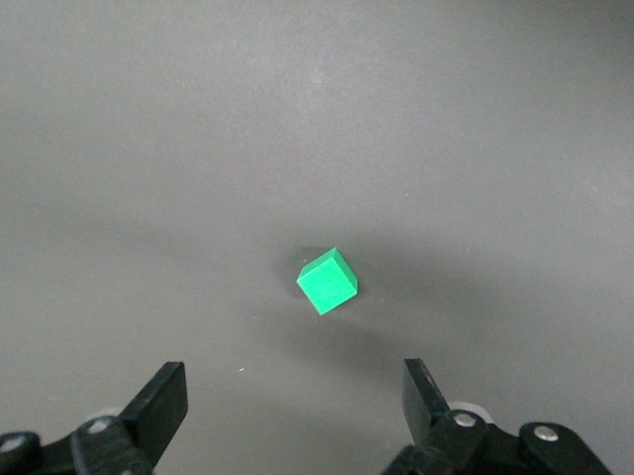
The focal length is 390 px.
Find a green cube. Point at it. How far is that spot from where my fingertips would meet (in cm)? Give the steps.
Where the fingertips would meet: at (296, 386), depth: about 16.4 cm
Green cube: at (327, 281), depth: about 30.2 cm
Ahead = object depth - fingertip depth = 30.2 - 16.4 = 13.8 cm
Right of the fingertips: about 1.6 cm
Down from the fingertips: about -3.1 cm
Total distance = sqrt(ahead^2 + right^2 + down^2) = sqrt(13.8^2 + 1.6^2 + (-3.1)^2) = 14.2 cm
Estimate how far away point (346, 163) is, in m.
0.311
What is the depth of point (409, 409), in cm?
13.9
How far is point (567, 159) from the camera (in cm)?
29.5
